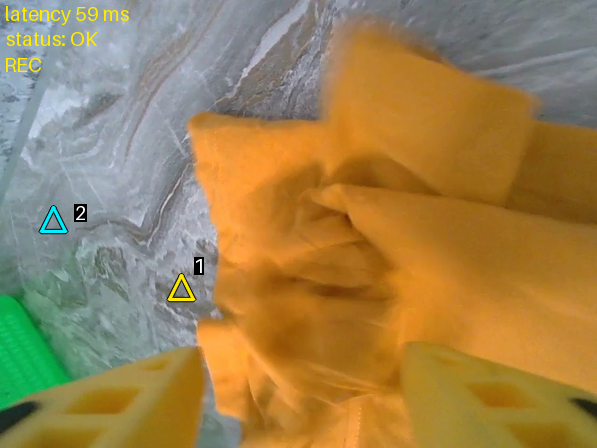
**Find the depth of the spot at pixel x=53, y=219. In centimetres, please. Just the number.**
32.4

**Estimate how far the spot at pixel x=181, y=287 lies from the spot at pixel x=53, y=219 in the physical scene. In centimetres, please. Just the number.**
16.4

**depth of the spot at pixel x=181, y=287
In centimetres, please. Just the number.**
25.1

